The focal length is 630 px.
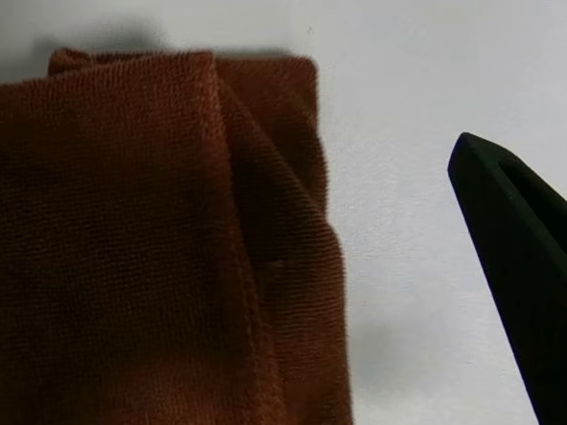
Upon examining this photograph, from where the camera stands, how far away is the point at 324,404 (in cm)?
16.9

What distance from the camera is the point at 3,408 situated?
5.64 inches

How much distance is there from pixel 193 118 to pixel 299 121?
0.156 ft

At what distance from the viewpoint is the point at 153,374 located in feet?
0.470

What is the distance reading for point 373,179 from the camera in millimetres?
202

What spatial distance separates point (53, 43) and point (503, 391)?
17.9 cm

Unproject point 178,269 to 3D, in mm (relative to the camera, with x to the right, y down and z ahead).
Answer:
(-24, 13, 143)

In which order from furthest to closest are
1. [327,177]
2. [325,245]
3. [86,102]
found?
[327,177], [325,245], [86,102]

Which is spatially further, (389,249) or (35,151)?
(389,249)

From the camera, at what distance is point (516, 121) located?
216mm

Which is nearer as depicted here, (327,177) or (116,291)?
(116,291)

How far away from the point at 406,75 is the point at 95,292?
0.118 meters

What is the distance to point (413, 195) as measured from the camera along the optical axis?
0.206 m

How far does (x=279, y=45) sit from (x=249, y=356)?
0.094 m

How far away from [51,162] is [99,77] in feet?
0.075

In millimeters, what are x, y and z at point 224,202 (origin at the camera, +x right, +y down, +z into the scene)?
(-14, -2, 144)

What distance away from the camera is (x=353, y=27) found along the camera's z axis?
196 millimetres

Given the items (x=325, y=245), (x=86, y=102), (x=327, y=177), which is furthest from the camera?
(x=327, y=177)

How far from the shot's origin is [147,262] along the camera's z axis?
0.142 meters

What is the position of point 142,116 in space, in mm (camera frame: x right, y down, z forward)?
(-32, -22, 138)

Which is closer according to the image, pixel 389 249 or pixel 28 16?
pixel 28 16

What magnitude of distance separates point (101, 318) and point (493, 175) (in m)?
0.088

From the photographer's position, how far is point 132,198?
14.1 cm
